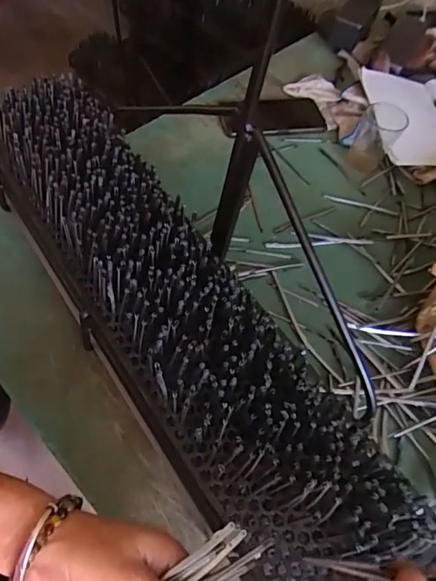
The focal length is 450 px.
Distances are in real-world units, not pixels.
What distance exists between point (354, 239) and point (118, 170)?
0.32 meters

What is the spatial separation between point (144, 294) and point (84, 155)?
176mm

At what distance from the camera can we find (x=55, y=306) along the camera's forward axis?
0.49 meters

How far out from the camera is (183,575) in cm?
28.9

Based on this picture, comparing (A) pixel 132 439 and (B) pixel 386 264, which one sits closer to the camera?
(A) pixel 132 439

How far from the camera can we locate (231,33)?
132.5 centimetres

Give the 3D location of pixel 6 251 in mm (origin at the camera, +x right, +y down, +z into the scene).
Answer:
(-252, -47, 512)

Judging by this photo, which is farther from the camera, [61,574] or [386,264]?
[386,264]

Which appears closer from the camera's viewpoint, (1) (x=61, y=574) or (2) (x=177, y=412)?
(1) (x=61, y=574)

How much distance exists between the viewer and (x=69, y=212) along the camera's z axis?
414mm

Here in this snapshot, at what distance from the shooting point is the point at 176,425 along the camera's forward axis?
0.36m

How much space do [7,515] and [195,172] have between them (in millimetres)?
474

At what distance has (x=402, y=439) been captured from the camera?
489 mm

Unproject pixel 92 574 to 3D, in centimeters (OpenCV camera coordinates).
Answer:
(-7.3, 16.2, 25.9)

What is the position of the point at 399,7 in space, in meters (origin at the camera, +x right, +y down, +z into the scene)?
(0.350, -0.554, 0.901)

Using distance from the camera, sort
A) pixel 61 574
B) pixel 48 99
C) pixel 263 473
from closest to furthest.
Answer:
pixel 61 574
pixel 263 473
pixel 48 99

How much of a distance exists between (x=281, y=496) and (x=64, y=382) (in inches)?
9.31

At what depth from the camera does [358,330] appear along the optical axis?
0.53 metres

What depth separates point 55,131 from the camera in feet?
1.49

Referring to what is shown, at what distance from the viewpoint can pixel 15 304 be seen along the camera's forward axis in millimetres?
484

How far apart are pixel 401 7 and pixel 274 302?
2.411 ft

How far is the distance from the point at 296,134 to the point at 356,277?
26.1 cm

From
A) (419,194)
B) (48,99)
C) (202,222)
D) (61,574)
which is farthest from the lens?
(419,194)
